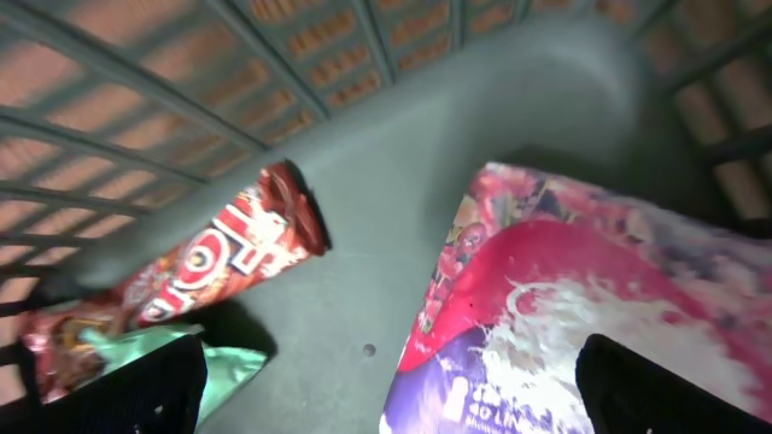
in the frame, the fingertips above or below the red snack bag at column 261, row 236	below
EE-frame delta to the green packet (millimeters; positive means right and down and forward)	[-76, 77, 70]
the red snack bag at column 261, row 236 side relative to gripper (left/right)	left
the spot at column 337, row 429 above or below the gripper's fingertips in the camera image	below
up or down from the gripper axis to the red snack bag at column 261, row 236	down
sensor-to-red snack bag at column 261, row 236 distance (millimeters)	192
